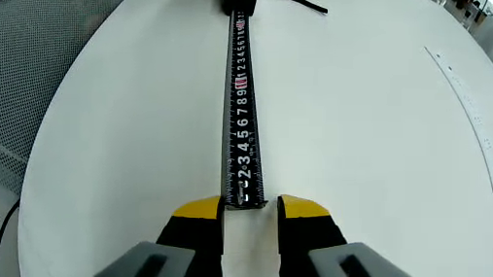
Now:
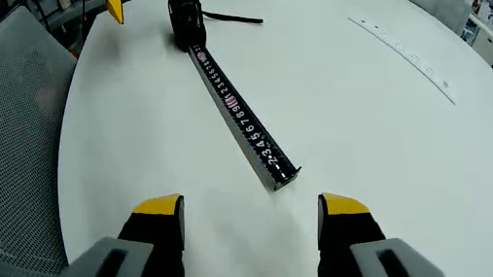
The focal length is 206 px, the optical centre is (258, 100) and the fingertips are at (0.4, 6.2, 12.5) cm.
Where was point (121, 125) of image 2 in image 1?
[129, 69]
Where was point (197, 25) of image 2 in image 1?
out of view
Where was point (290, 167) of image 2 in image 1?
[258, 194]
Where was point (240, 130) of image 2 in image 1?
[230, 120]
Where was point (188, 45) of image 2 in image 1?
[232, 8]
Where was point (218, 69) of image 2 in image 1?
[247, 42]
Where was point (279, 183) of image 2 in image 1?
[236, 204]
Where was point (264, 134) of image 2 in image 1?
[254, 137]
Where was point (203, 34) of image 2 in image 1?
[252, 2]
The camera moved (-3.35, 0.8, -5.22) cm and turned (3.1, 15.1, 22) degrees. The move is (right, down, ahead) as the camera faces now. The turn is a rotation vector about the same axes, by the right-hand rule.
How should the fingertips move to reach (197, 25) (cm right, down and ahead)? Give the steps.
Match in image 1: out of view, so can't triangulate
Depth by eye ≈ 28.2 cm
Right of the camera ≈ -9.0 cm
Down from the camera ≈ -11.1 cm
Offset = (right, down, depth) - fingertips = (-9.0, -11.1, 28.2) - (0.4, 6.2, 12.5) = (-9.4, -17.3, 15.7) cm
Between the fingers? no
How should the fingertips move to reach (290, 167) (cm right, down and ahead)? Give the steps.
Match in image 1: (258, 194)
Lens distortion: small
Corrected for the turn = (258, 194) rotated by (-3.1, -15.1, -22) degrees = (243, 212)
Shift in x = 243 - 290 = -47 px
Pixels from centre = 243 - 258 = -15 px
Depth = (focal length * move right - pixels from centre * move ahead) / shift = (206 * (-3.35) - (-15) * (-5.22)) / (-47) = (-690.1 - 78.3) / (-47) = -768.4 / (-47) = 16.3 cm
Right of the camera ≈ 2.7 cm
Down from the camera ≈ 5.6 cm
Offset = (right, down, depth) - fingertips = (2.7, 5.6, 16.3) - (0.4, 6.2, 12.5) = (2.3, -0.6, 3.8) cm
Between the fingers? no
